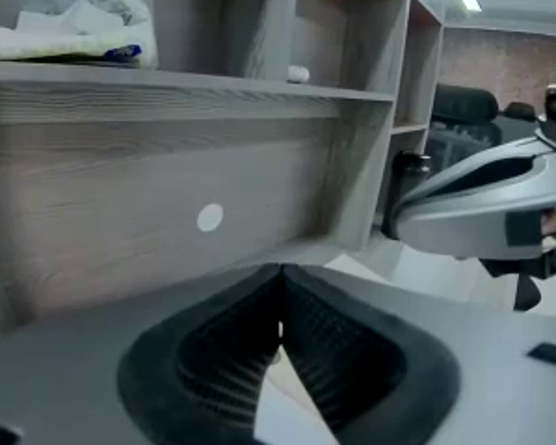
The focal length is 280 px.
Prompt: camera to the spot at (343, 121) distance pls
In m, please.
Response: about 0.563 m

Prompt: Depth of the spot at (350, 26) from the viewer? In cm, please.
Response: about 46.8 cm

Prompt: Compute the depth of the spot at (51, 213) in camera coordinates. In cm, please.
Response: about 28.9 cm

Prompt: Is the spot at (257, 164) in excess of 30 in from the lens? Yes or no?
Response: no

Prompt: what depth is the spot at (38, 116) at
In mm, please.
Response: about 224 mm

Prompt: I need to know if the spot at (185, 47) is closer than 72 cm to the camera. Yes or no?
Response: yes

